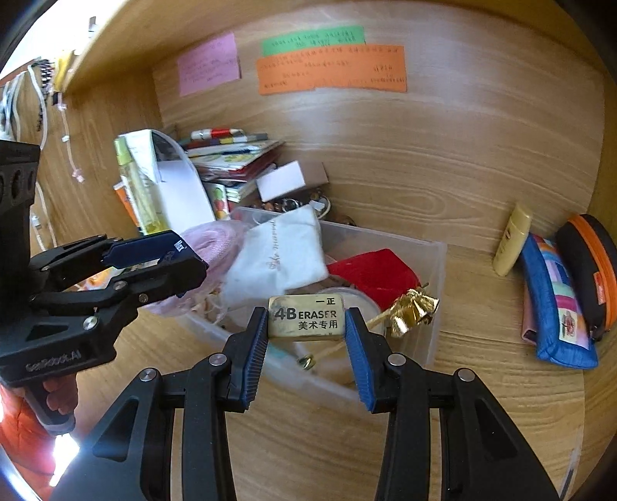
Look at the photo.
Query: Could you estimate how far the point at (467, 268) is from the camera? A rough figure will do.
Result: 27 cm.
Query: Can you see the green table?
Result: No.
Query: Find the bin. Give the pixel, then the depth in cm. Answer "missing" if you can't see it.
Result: (437, 292), 16 cm
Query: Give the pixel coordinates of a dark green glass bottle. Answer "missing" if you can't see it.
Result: missing
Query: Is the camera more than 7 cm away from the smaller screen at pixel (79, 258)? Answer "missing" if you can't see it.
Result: missing
